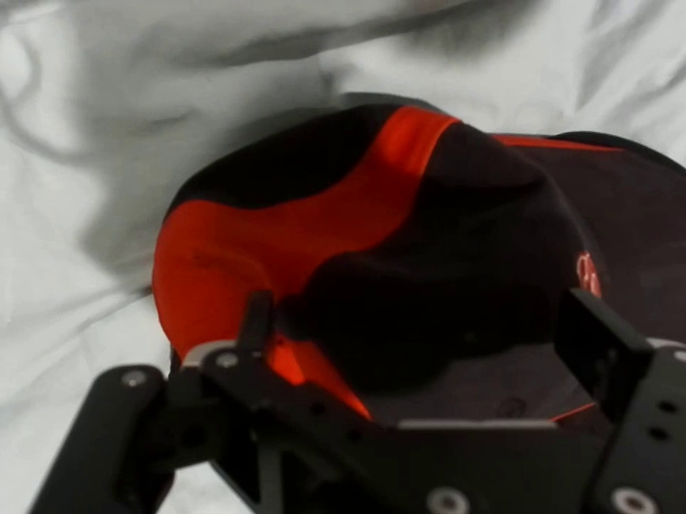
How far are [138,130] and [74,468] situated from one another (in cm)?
20.3

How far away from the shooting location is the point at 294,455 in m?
0.089

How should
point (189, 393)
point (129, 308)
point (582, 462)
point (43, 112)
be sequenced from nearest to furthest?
point (582, 462) → point (189, 393) → point (43, 112) → point (129, 308)

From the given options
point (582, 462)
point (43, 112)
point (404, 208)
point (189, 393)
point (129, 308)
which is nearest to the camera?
point (582, 462)

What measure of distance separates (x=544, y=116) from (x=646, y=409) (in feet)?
0.698

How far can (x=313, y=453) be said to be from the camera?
8.3 centimetres

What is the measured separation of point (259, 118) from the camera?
257 millimetres

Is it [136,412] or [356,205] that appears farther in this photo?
[356,205]

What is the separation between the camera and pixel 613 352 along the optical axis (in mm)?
133

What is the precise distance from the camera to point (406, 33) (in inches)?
9.97

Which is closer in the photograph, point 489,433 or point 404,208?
point 489,433

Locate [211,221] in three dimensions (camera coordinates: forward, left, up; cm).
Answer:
(19.4, 4.9, 1.3)

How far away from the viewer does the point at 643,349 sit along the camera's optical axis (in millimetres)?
128

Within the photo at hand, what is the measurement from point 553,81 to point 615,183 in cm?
6.0

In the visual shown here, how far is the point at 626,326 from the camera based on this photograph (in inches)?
5.32

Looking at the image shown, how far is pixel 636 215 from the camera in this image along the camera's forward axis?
251 mm

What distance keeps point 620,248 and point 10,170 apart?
29.2cm

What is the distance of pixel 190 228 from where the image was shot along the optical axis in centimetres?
19.4

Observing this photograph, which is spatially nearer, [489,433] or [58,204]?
[489,433]

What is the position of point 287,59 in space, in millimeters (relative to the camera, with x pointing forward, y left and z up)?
(250, 27, 94)

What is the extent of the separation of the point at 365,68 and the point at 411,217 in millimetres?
102

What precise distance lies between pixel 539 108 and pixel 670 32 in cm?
7.0

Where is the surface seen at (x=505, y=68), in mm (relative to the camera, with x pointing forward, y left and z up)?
(265, -80, 94)
